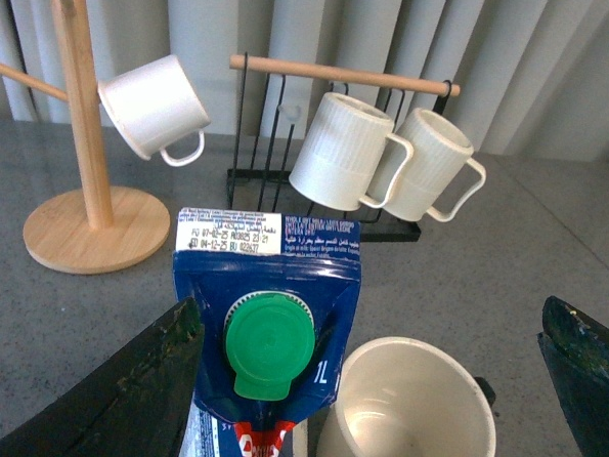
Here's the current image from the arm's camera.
### How far do you have to raise or lower the gripper, in its own frame, to point straight at the green cap? Report lengths in centimeters.
down by 3.0 centimeters

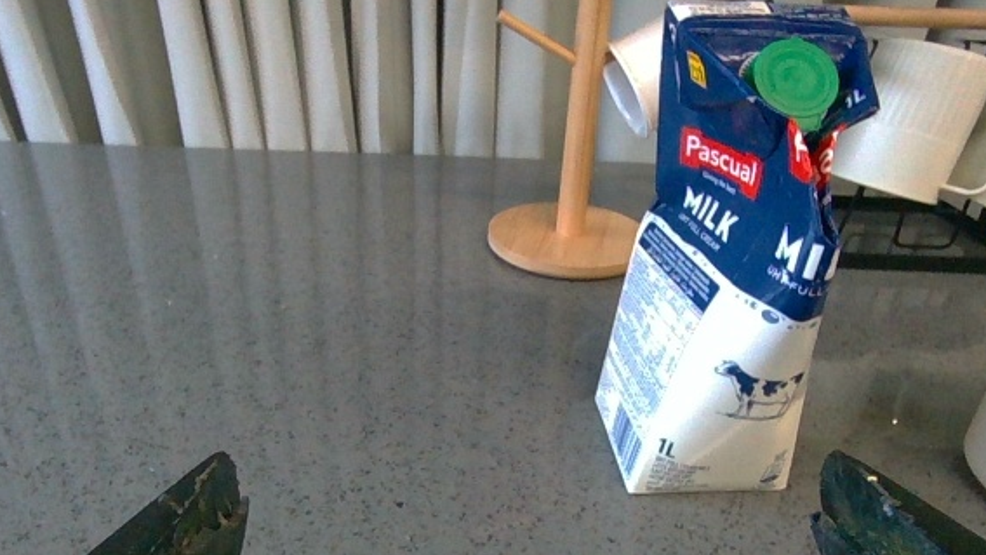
### How far do you have to raise or lower the gripper, in its own frame, to point straight at the green cap? Report lengths in centimeters.
up by 2.4 centimeters

